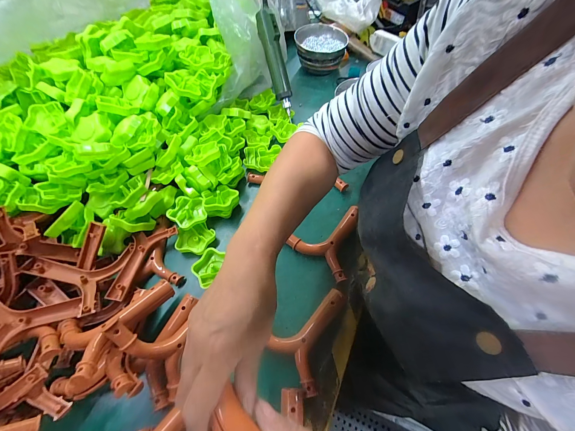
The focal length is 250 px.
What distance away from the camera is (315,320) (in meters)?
0.367

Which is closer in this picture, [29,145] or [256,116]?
[29,145]

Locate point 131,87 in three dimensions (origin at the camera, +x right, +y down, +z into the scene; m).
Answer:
(-0.305, -0.250, 0.489)

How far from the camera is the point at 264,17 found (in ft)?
1.708

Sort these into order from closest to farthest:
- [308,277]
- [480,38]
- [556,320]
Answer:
1. [556,320]
2. [480,38]
3. [308,277]

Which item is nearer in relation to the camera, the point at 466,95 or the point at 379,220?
the point at 466,95

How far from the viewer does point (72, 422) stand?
0.329 m

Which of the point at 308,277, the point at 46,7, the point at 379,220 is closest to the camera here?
the point at 379,220

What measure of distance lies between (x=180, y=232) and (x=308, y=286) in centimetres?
25.1

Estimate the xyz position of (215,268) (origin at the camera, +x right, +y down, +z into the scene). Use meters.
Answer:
(-0.122, 0.090, 0.427)

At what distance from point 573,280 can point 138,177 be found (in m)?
0.545

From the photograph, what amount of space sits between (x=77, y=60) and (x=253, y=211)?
0.527m

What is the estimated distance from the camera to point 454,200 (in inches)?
8.52

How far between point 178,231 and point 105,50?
0.367 m

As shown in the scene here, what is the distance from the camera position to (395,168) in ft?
0.867

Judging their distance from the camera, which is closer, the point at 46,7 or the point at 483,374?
the point at 483,374

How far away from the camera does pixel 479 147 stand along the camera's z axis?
192mm

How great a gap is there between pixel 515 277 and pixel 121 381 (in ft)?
1.304

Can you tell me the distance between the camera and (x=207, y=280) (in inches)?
16.37

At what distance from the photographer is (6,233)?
0.369 meters

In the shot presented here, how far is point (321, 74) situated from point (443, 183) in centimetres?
62.3

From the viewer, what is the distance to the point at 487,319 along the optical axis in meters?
0.185

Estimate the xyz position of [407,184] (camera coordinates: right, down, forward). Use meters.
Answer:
(0.110, -0.028, 0.230)
